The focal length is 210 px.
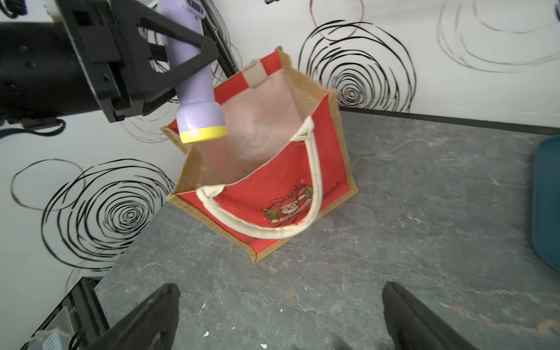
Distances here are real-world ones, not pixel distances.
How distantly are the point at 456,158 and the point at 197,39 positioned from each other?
0.461 metres

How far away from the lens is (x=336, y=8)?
452mm

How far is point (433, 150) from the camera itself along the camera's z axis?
41.8 centimetres

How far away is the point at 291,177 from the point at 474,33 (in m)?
0.396

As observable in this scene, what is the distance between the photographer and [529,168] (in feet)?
1.115

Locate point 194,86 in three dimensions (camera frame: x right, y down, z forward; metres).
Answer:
(-0.080, -0.077, 0.197)

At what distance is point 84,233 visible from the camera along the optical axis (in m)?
0.573

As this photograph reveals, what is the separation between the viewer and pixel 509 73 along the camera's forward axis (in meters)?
0.363

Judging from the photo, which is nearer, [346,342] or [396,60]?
[346,342]

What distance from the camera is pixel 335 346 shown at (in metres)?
0.309

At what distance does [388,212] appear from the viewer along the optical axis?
38.5 centimetres

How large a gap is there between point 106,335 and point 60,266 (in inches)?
28.70

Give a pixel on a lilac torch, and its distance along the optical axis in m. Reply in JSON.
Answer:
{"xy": [200, 113], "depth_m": 0.203}

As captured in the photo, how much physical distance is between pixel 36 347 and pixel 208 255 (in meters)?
0.471

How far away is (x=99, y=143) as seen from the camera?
1.802 ft

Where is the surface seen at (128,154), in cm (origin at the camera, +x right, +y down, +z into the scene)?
(-43.2, -5.4, 60.3)

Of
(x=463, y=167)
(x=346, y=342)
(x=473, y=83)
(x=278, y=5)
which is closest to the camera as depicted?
(x=346, y=342)

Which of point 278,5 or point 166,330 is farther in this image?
point 278,5
